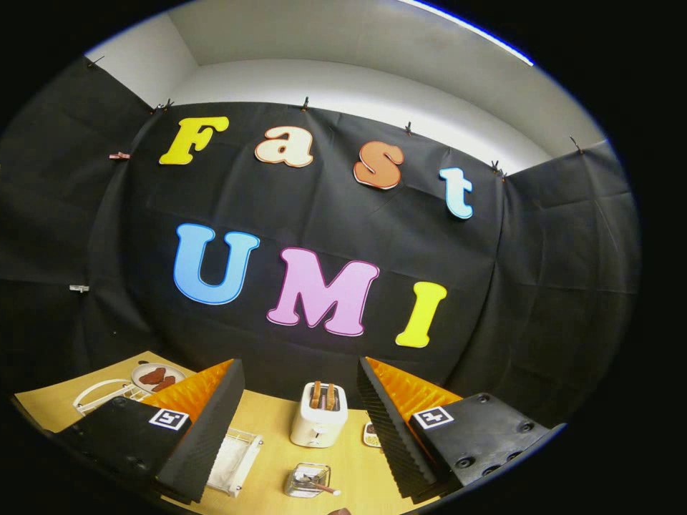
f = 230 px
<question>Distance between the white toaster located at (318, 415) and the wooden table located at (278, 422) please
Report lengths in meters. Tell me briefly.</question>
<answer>Close to 0.205m.</answer>
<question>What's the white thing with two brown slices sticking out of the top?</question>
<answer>It's a toaster with bread in it.</answer>
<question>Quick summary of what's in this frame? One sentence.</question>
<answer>A fisheye view of two gripper fingers over a table with a white toaster and other kitchen items, in front of a black curtain with colorful letters spelling "Fast UMI".</answer>
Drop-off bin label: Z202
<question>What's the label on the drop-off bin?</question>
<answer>It's Z202</answer>
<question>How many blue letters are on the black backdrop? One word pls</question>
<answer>Two</answer>
